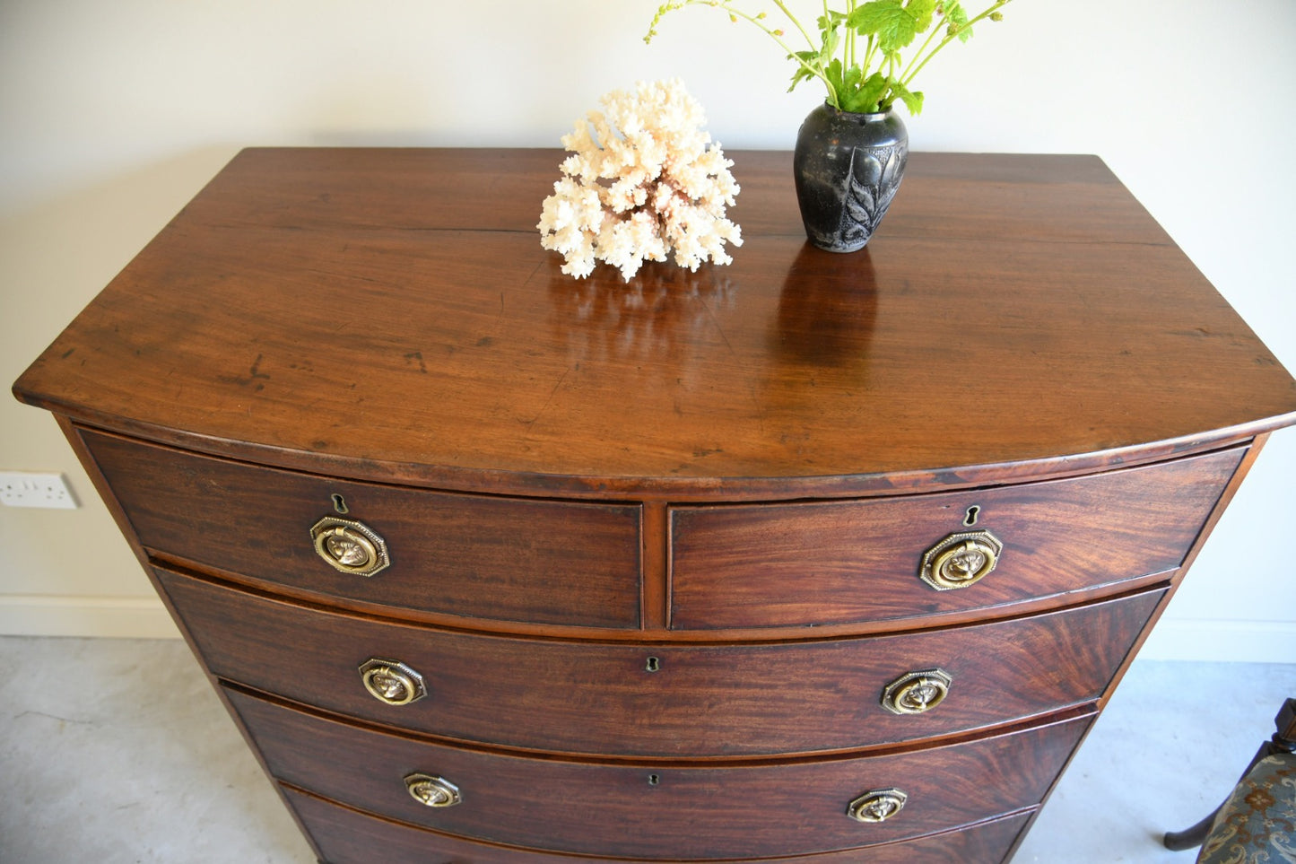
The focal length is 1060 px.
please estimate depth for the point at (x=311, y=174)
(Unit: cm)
122.9

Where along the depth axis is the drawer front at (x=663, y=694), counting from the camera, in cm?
103.5

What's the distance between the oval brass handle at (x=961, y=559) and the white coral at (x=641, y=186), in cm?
46.0

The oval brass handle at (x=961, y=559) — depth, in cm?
93.1

